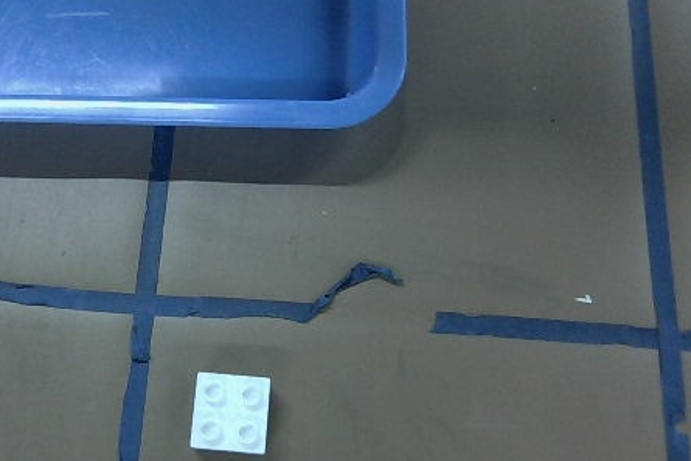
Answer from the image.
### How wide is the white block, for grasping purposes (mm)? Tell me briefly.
Around 31 millimetres, I'd say.

